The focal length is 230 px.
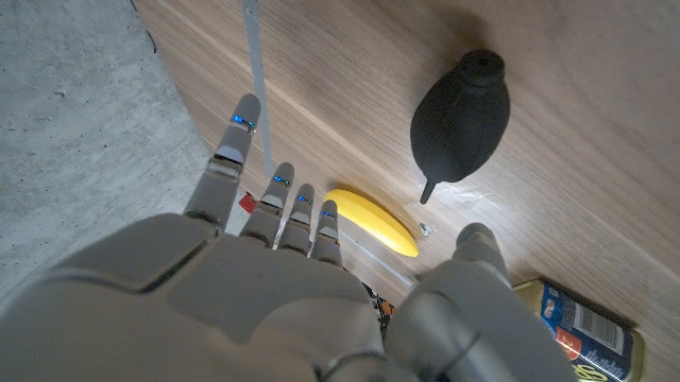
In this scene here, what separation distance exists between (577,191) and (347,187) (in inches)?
9.27

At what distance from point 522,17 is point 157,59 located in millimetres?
504

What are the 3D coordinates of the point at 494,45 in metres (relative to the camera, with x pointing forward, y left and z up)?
(0.131, -0.088, 0.078)

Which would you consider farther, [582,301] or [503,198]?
[582,301]

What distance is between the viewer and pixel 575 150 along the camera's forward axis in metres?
0.144

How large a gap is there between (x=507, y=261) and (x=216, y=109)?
0.477 meters

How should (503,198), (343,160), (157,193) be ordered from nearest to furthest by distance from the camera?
(503,198) < (343,160) < (157,193)

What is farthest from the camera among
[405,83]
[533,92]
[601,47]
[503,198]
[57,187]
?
[57,187]

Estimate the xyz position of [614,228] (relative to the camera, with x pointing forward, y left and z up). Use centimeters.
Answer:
(16.5, -19.5, -2.1)

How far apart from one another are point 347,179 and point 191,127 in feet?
1.474

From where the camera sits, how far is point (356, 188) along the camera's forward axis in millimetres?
332

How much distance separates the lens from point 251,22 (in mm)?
222

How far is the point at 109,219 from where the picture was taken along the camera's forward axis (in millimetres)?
513

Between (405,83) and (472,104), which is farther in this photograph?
(405,83)

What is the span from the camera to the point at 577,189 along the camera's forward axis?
0.160 metres

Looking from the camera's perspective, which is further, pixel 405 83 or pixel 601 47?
pixel 405 83

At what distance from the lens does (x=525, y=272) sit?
252mm

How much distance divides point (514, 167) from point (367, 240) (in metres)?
0.304

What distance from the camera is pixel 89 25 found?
0.995 ft

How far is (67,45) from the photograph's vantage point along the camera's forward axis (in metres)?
0.296

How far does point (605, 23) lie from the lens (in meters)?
0.104

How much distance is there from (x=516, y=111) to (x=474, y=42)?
0.048 metres

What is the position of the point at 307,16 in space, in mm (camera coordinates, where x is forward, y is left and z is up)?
(184, 22, 130)
